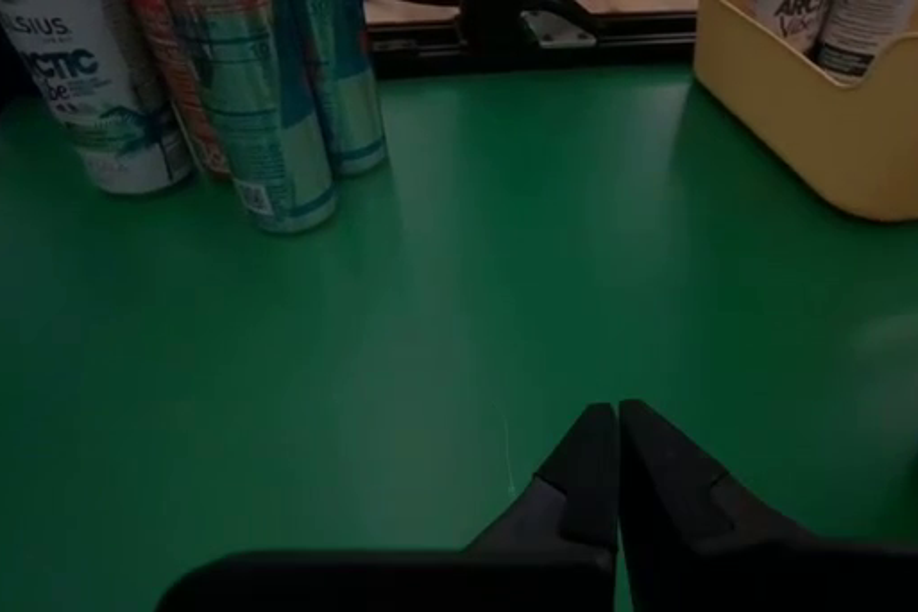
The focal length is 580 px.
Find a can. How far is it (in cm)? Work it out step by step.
Location: (76, 36)
Opposite edges: (51, 109), (147, 57)
Size in the image = √((147 - 51)² + (109 - 57)²) = 109 px
Physical size ≈ 5.8 cm
Distance from the camera = focal length × physical size / size in the image = 580 × 5.8 / 109 = 30.9 cm
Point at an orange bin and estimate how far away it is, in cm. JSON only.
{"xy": [915, 144], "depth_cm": 32.0}
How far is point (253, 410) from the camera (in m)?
0.256
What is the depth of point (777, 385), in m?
0.278
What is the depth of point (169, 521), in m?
0.220
